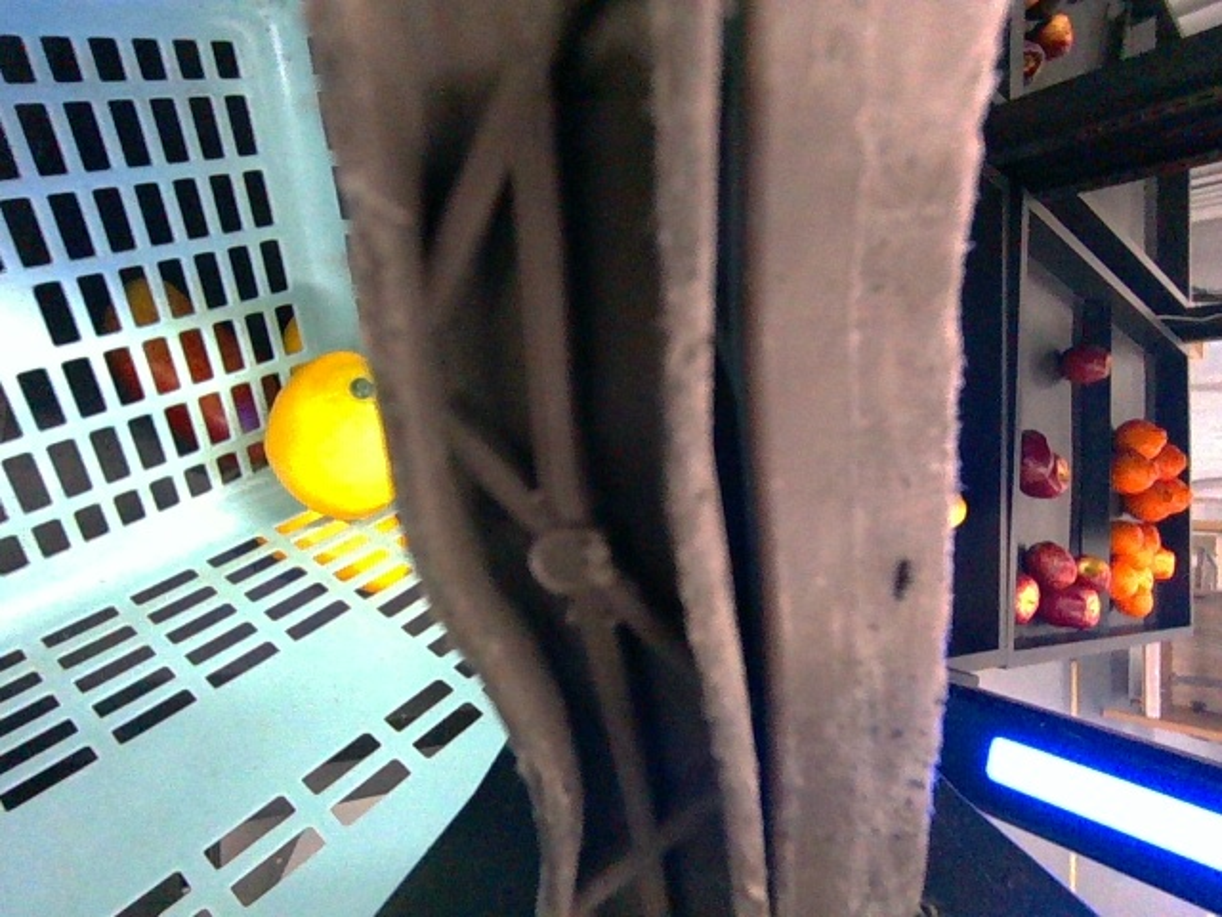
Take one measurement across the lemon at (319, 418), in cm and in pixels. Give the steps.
Physical size ≈ 6.2 cm
Edge pixels: (307, 363), (341, 518)
Size in the image = sqrt((341 - 307)^2 + (518 - 363)^2) = 159 px
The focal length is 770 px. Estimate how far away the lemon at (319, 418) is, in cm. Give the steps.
Depth = focal length * physical size / size in the image = 770 * 6.2 / 159 = 30.0 cm
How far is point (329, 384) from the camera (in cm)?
28.7
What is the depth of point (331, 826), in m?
0.203
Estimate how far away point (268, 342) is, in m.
0.300
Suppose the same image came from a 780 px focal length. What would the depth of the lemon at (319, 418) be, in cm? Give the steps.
Depth = focal length * physical size / size in the image = 780 * 6.2 / 159 = 30.4 cm
